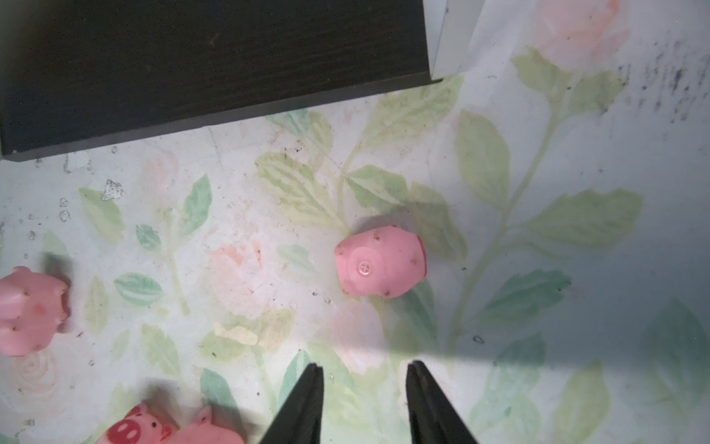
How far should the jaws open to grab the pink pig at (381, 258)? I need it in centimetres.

4.1

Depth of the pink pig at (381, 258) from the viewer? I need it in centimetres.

11.1

